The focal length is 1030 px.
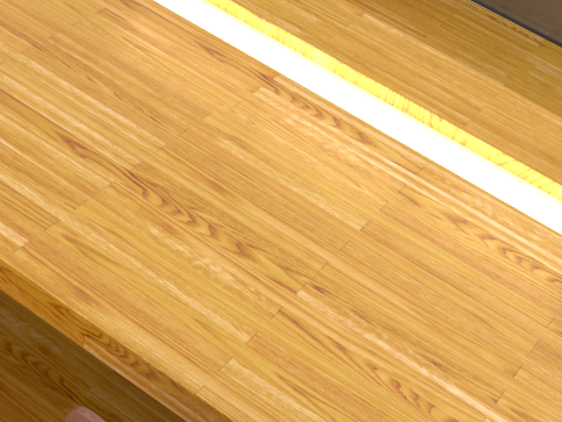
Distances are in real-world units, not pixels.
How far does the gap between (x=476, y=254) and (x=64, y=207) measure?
0.49 m

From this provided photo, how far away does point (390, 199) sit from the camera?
1.28 m

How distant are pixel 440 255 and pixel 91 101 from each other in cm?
47

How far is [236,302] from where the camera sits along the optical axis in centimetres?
110

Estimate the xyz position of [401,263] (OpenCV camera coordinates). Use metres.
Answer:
(0.14, 0.06, 1.20)

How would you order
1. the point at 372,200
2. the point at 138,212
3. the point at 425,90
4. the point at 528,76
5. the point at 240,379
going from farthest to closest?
the point at 528,76
the point at 425,90
the point at 372,200
the point at 138,212
the point at 240,379

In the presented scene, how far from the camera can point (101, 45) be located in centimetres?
138

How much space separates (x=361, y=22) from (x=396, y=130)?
23 cm

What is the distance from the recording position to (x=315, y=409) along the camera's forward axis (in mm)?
1014

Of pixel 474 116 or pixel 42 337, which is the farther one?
pixel 42 337

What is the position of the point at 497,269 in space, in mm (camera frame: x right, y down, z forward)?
(257, 69, 1230)

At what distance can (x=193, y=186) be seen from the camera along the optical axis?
1.22m

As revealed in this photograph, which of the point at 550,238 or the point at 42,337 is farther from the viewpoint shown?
the point at 42,337

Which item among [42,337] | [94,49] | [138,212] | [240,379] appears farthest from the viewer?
[42,337]

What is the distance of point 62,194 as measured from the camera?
3.81ft

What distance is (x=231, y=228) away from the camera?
1180 mm

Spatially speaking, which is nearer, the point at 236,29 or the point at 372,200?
the point at 372,200

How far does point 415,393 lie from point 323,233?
238 mm

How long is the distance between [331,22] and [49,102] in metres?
0.48

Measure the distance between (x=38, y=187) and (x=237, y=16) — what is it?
0.51 m

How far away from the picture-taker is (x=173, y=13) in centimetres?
148

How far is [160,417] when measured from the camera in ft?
5.56

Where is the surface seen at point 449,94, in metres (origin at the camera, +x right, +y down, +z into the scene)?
(0.24, -0.16, 1.48)
